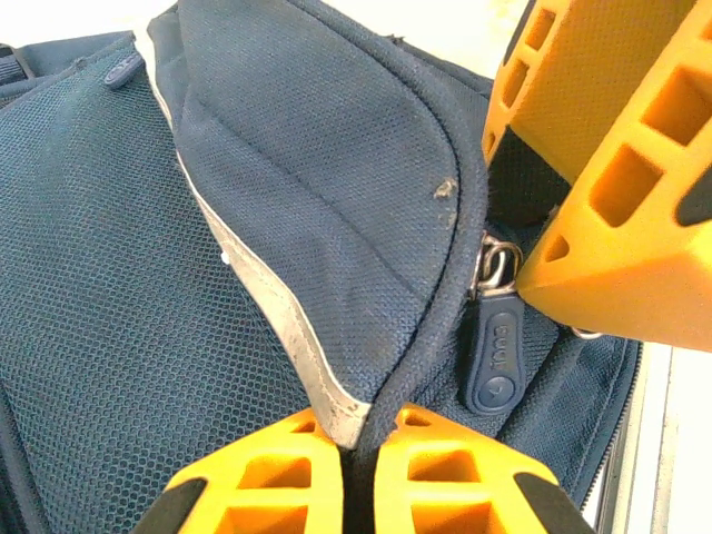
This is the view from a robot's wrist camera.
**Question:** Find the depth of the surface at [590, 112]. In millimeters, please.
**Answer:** About 95 mm

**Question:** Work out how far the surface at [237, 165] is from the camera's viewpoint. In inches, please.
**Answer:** About 4.1 in

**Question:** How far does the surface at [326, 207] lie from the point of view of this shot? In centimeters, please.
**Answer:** About 8.8 cm

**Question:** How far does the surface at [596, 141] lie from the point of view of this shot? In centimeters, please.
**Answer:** About 9.8 cm

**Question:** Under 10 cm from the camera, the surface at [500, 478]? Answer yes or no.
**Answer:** Yes

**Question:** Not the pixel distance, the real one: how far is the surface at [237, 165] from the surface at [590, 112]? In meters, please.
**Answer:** About 0.081 m

